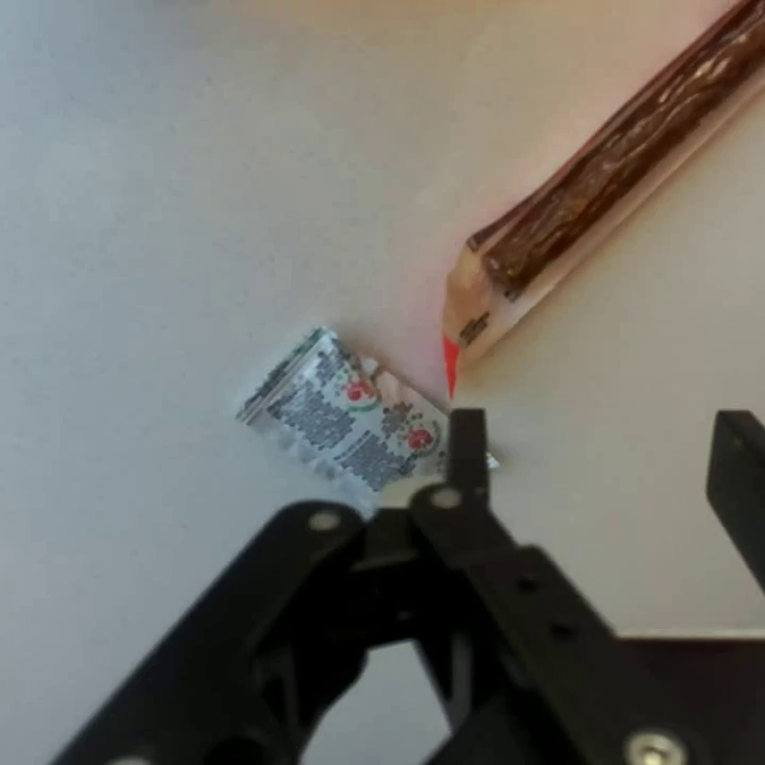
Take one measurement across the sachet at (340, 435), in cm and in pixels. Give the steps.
True size ≈ 3.8 cm
Opposite edges: (314, 472), (389, 369)
Apparent size = √((389 - 314)² + (472 - 369)²) = 127 px
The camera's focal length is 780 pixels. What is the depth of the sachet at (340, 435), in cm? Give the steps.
Distance = focal length · true size / apparent size = 780 · 3.8 / 127 = 23.3 cm
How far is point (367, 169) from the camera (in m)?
0.207
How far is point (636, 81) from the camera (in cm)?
22.5
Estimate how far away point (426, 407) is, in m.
0.237
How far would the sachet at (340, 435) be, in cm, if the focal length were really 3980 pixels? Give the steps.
Distance = focal length · true size / apparent size = 3980 · 3.8 / 127 = 119.1 cm
